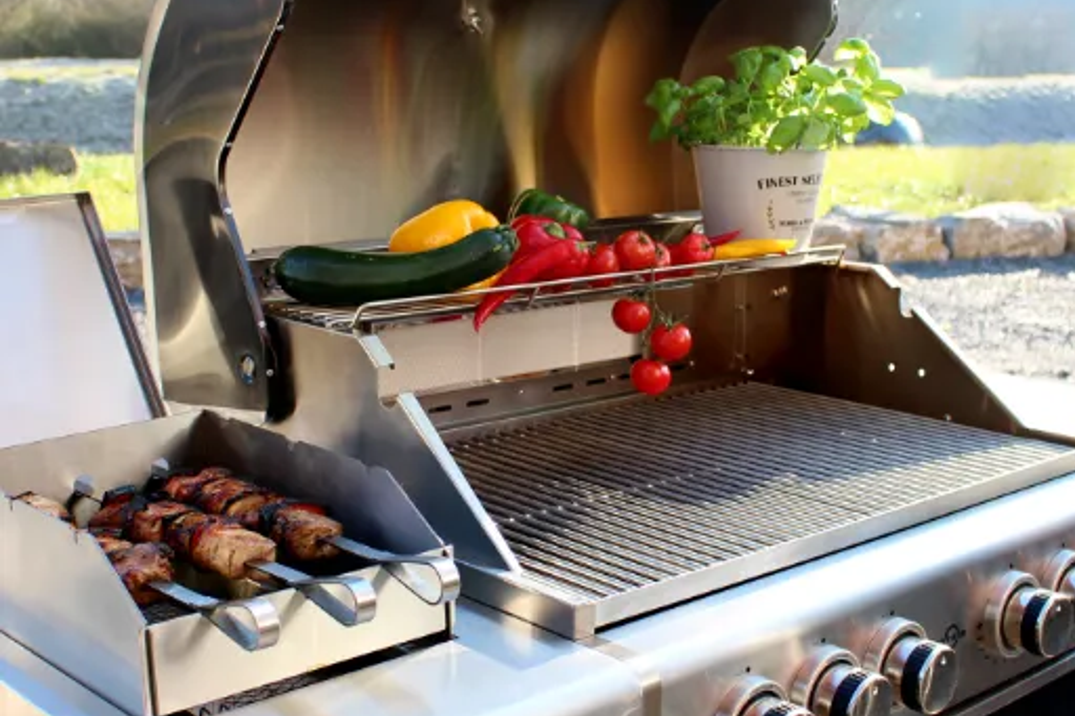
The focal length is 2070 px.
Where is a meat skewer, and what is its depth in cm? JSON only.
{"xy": [261, 511], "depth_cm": 169.2}
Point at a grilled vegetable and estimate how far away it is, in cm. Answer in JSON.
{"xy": [391, 269], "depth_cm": 189.1}
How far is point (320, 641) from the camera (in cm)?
154.0
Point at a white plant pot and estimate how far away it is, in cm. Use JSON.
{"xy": [761, 192], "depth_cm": 212.9}
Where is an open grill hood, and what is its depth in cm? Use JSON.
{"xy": [427, 68], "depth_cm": 210.4}
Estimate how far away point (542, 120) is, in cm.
221.5
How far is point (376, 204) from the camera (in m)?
2.093
